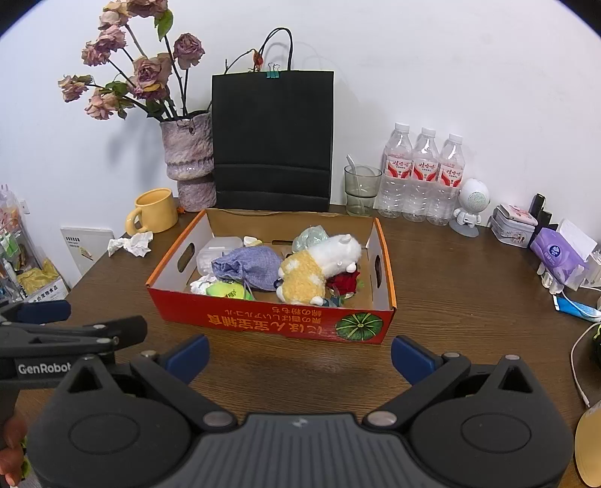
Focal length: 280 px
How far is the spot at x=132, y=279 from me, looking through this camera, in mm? Around 460mm.
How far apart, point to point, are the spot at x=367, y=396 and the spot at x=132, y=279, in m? Around 0.448m.
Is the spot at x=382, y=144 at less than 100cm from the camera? Yes.
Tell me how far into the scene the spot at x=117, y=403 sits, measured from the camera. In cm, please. Around 5.2cm.
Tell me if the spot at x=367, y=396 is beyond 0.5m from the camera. No.
